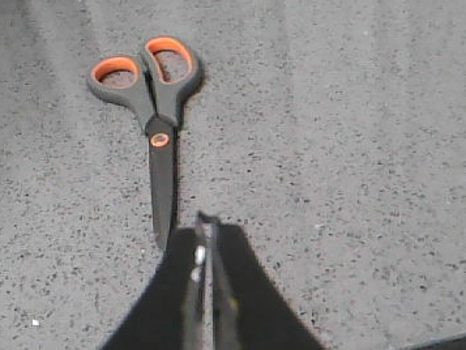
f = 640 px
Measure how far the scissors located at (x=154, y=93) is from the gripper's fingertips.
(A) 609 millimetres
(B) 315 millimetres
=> (B)
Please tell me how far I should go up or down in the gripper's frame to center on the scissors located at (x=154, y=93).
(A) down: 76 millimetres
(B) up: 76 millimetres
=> (A)
